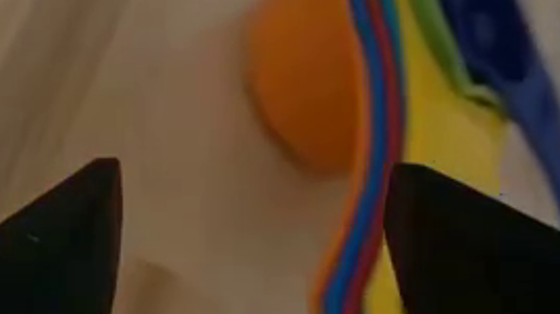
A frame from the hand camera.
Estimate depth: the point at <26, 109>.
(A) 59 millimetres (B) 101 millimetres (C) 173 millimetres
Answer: (C)
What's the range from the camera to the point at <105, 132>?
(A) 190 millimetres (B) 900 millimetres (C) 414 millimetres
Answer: (A)
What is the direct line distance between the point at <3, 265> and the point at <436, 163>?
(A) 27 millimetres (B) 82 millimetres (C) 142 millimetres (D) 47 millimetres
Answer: (C)
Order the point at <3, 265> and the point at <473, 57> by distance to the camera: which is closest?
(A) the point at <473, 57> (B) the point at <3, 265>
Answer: (B)
